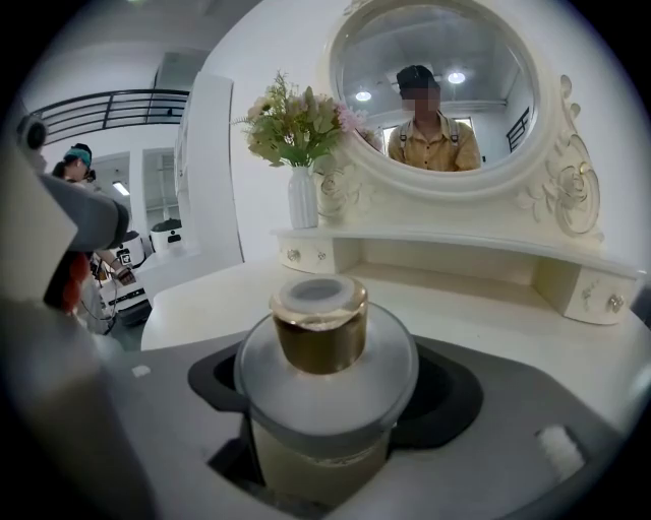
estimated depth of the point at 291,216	12.4 inches.
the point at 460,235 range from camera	5.8 inches.
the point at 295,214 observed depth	12.0 inches.
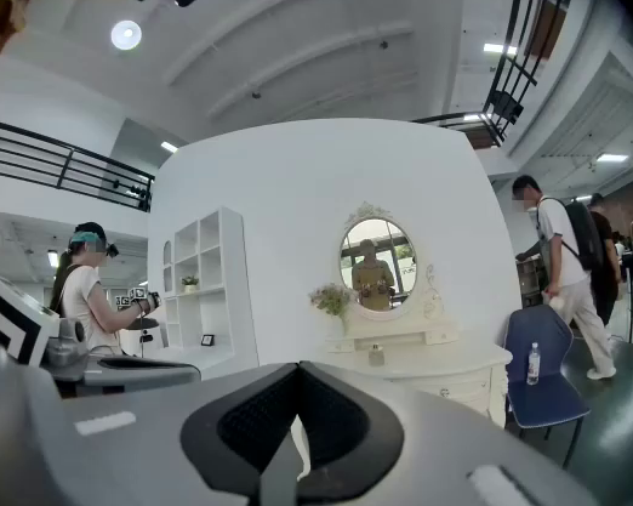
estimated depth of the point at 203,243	53.2 inches.
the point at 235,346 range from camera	42.7 inches.
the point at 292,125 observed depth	59.3 inches.
